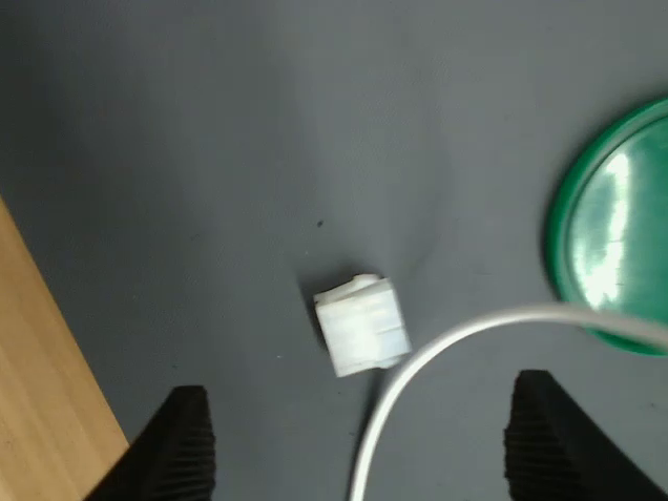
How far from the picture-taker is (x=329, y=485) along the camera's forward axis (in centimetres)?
12.5

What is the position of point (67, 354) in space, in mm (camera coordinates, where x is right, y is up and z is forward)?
(-79, -31, 192)

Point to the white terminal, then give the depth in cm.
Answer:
(360,326), 18.9 cm

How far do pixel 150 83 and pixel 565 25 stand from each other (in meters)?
0.12

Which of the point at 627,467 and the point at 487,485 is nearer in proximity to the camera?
the point at 627,467

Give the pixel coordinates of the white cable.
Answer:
(406, 371)

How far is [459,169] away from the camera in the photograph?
7.53 inches

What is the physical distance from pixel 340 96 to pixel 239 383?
0.10 metres

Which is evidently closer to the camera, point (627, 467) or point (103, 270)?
point (627, 467)

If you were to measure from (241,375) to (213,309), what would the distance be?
0.079 ft

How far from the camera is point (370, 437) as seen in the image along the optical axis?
16.3 centimetres

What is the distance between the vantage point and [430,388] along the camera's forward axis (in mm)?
212

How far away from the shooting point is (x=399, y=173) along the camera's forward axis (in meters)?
0.19

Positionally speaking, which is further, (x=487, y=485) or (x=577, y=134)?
(x=487, y=485)

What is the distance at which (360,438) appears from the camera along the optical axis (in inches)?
6.79

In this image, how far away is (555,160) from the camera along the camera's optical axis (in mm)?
194

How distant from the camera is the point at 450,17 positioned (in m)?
0.18

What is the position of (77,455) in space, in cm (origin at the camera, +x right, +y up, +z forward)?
(-7.9, -6.3, 19.9)

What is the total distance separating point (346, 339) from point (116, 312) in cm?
6.9
